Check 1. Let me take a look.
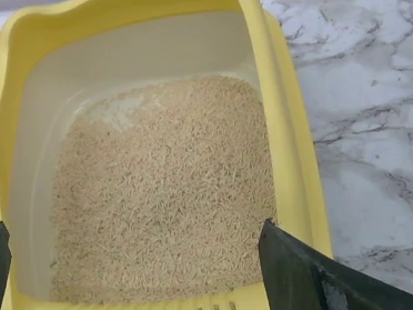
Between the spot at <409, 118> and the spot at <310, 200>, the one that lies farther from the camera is the spot at <409, 118>.
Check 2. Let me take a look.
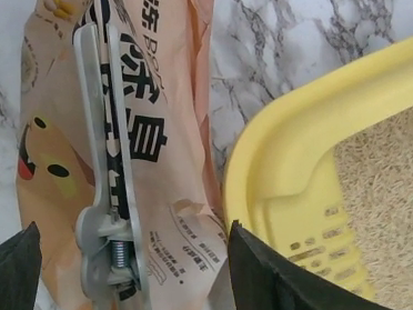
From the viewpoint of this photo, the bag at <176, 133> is 0.174 m away.
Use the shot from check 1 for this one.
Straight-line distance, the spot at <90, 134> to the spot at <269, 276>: 0.387 m.
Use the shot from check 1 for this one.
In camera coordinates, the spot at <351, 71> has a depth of 0.490 m.
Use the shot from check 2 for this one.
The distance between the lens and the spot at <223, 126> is 0.341 m.
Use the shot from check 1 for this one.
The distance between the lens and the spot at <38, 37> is 0.408 m.
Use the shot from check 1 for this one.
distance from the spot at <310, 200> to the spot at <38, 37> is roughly 0.289 m
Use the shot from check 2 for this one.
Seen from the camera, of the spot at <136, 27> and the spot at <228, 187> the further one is the spot at <228, 187>.
